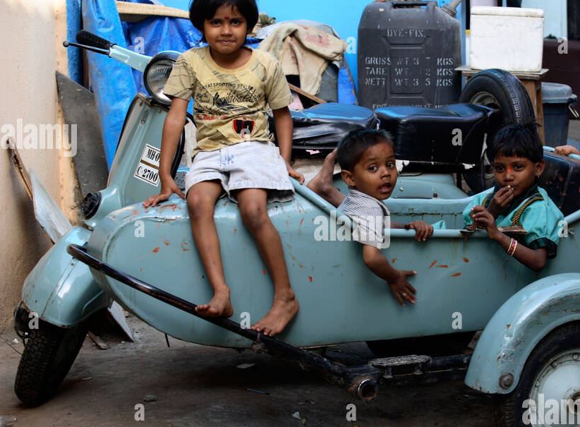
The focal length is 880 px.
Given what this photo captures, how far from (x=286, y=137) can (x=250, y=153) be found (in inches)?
14.0

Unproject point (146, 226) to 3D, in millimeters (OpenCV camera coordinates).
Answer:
(-472, 43, 2953)

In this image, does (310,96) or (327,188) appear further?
(310,96)

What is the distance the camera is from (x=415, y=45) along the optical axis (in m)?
7.09

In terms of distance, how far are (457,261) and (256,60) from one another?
1.09 m

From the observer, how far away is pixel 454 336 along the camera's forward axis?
169 inches

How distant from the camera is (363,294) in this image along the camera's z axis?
10.2ft

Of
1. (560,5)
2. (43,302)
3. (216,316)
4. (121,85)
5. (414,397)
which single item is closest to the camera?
(216,316)

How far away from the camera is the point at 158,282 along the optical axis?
9.65ft

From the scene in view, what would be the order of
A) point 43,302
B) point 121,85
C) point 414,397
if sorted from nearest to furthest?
point 43,302 → point 414,397 → point 121,85

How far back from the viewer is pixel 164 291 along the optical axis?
286cm

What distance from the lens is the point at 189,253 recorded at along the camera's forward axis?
9.70 feet

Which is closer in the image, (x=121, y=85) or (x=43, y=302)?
(x=43, y=302)

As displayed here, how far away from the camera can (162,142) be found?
331cm

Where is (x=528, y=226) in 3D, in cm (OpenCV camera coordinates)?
(87, 5, 318)

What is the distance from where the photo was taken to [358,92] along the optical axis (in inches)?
287

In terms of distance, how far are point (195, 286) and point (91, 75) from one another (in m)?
3.50

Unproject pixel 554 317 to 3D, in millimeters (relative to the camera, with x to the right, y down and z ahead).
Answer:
(915, 360, 2982)

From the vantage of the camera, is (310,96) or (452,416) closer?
(452,416)

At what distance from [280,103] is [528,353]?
4.39 feet

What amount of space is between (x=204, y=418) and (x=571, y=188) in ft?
5.66

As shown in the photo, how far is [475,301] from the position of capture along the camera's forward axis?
3243 millimetres

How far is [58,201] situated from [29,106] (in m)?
0.71
